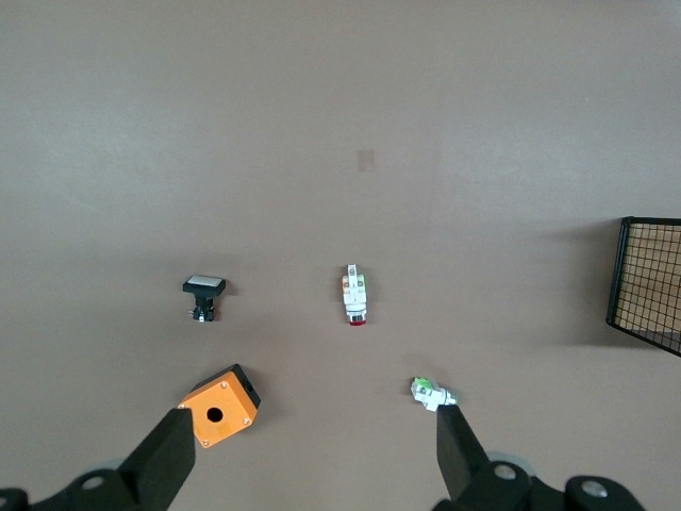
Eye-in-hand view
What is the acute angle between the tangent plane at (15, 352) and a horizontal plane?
0 deg
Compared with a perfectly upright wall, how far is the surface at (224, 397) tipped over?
86 deg
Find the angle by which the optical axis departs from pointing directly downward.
7 deg
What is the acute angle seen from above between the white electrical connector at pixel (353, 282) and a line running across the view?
85 deg
